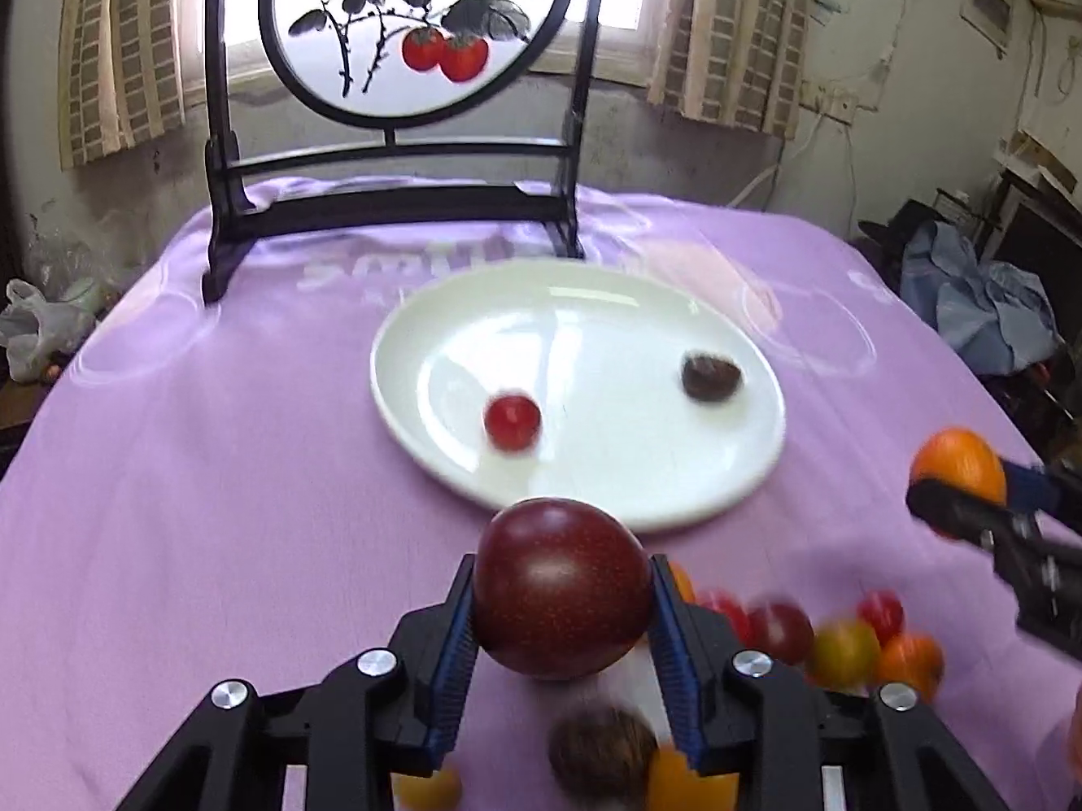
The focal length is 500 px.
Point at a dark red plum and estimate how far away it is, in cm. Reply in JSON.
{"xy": [560, 587], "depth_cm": 9.3}
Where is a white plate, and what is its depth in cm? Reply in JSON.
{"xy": [424, 350], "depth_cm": 31.5}
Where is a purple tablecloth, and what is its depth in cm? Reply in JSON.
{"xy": [162, 561], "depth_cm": 19.3}
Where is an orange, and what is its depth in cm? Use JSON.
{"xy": [959, 464], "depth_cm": 14.0}
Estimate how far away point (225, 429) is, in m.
0.26
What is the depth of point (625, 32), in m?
0.80
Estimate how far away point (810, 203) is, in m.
1.10
